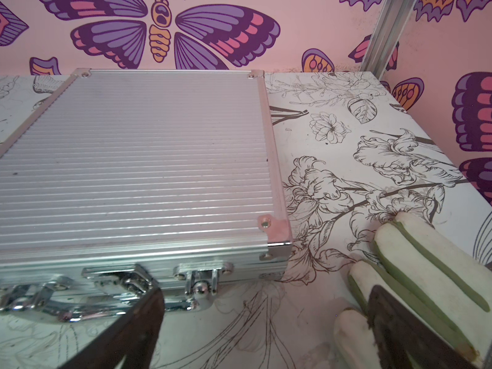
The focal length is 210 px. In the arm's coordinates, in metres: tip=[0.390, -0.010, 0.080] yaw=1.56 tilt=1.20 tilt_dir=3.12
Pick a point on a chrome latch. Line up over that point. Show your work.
Chrome latch: at (137, 280)
Going straight down, the gripper lands at: (263, 329)
Offset right in the image ~ -0.077 m
Offset up in the image ~ 0.015 m
Image right, in the arm's axes = (cos(yaw), sin(yaw)) = (cos(1.56), sin(1.56)) = (0.011, 1.000)
Image up, in the arm's axes = (-sin(yaw), cos(yaw)) = (-1.000, 0.011)
Move = offset right * image right + offset up * image up = -0.077 * (0.011, 1.000) + 0.015 * (-1.000, 0.011) = (-0.016, -0.077) m
Target = tip + move = (0.390, -0.010) + (-0.016, -0.077) = (0.374, -0.087) m
Length of the move = sqrt((-0.016)**2 + (-0.077)**2) = 0.079 m
Lined up to begin with (within 0.02 m)? 0.079 >= 0.02, so no
